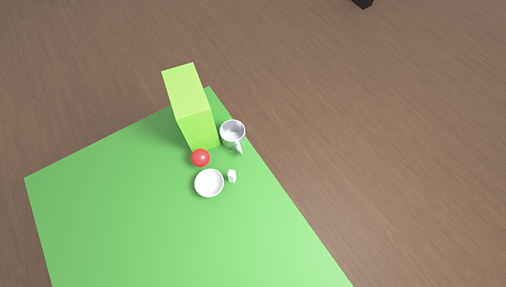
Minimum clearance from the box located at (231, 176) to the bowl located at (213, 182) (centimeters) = 1.4
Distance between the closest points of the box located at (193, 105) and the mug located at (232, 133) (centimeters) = 0.8
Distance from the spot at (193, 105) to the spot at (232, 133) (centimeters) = 22.1
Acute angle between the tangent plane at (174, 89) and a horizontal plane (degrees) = 0
